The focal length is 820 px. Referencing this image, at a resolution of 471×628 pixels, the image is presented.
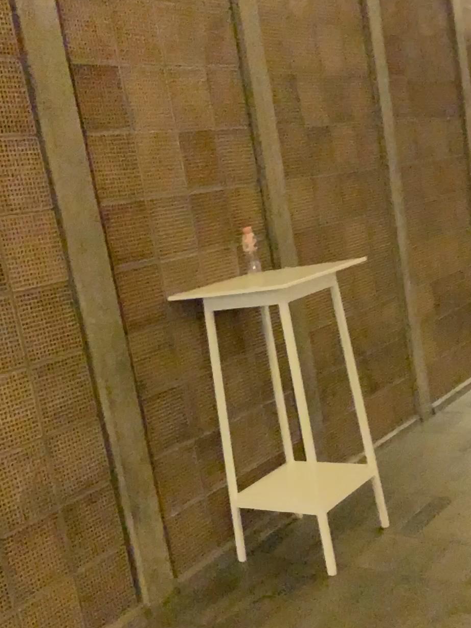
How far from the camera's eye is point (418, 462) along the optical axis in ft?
14.0

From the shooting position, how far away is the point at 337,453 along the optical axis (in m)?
4.25

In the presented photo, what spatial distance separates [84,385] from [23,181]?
74cm

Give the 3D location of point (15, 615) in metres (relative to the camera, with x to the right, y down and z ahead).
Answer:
(-0.72, 0.99, 2.65)

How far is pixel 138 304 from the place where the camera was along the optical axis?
3207 mm

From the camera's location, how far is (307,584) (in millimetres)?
3154

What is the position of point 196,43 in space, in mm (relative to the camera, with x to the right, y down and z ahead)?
(-169, -1158, 3577)

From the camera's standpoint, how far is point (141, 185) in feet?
10.7

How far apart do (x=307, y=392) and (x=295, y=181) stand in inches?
41.4

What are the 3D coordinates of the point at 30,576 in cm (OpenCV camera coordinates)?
(-68, 88, 271)

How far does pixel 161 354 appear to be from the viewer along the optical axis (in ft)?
10.7

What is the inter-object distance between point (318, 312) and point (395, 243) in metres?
0.98

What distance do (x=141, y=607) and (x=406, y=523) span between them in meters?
1.21

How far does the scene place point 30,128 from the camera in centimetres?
284

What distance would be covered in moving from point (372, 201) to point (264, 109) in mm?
1047

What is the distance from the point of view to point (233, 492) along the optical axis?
3.48 m

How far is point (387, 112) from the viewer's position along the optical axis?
4.82 metres

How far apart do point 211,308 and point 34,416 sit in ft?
2.50
